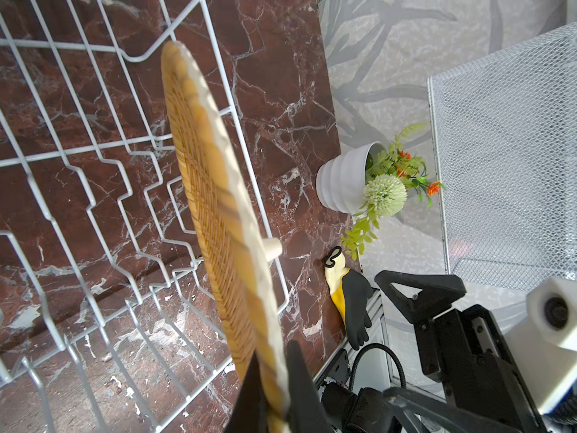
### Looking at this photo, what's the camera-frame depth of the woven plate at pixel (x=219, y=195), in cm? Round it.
It's roughly 6 cm from the lens.

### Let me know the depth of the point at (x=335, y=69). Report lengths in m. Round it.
Roughly 0.61 m from the viewpoint.

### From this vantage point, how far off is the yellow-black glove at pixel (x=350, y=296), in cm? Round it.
Roughly 55 cm from the viewpoint.

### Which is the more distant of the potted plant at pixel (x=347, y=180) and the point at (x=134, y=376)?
The potted plant at pixel (x=347, y=180).

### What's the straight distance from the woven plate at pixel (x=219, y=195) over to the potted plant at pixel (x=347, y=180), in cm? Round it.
Approximately 40 cm.

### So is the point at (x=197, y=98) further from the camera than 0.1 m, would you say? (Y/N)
N

